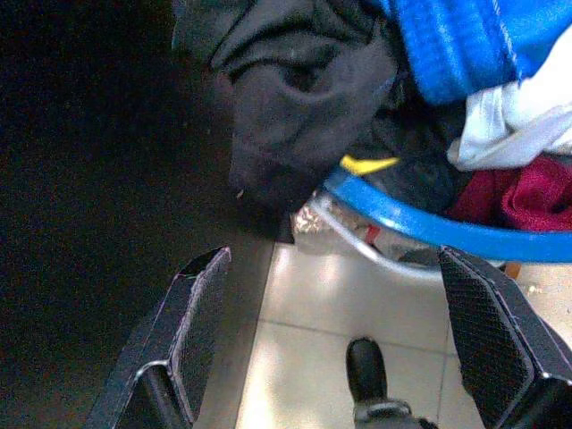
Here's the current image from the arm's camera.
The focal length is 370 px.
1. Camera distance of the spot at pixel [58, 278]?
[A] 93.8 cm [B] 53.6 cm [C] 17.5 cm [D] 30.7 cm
[C]
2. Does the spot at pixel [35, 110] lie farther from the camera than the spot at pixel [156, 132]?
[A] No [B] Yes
[A]
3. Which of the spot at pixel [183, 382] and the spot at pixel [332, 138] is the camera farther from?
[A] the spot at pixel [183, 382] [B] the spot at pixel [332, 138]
[B]
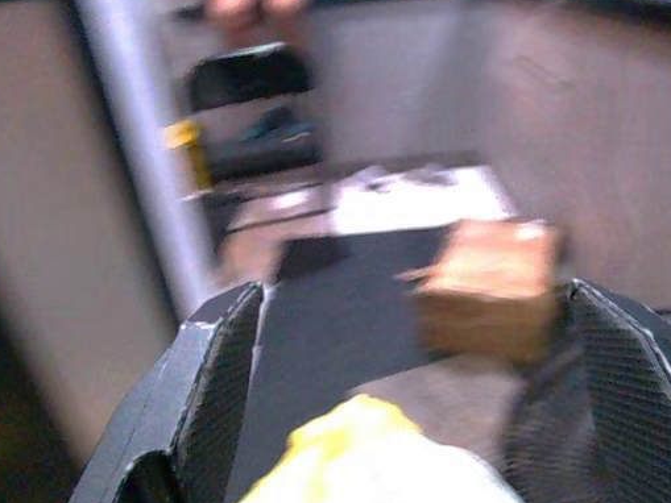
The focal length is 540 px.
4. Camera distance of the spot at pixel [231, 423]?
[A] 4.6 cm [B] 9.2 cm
[B]
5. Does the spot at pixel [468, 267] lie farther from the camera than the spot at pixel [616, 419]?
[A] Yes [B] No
[A]
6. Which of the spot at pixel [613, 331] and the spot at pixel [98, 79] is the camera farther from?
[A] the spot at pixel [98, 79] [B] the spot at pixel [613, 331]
[A]
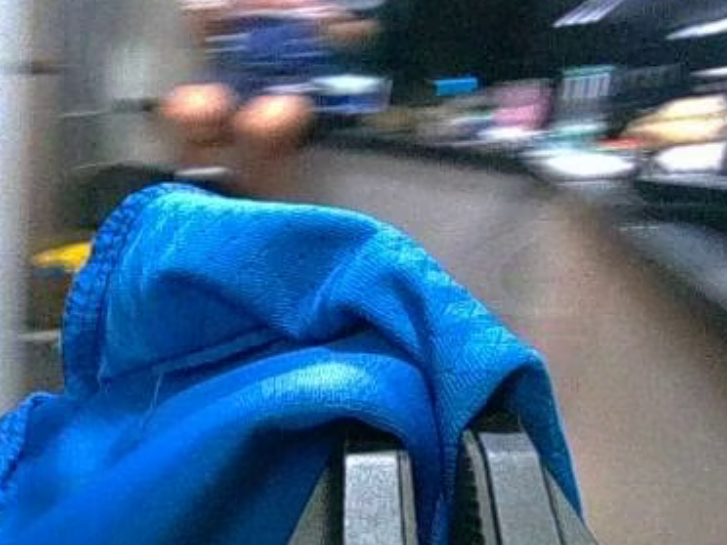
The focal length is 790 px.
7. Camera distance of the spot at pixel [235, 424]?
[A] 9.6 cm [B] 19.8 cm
[A]
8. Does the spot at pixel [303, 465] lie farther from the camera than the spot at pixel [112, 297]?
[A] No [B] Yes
[A]
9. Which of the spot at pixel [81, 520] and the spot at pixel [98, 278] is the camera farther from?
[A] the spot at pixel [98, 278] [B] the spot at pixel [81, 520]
[A]
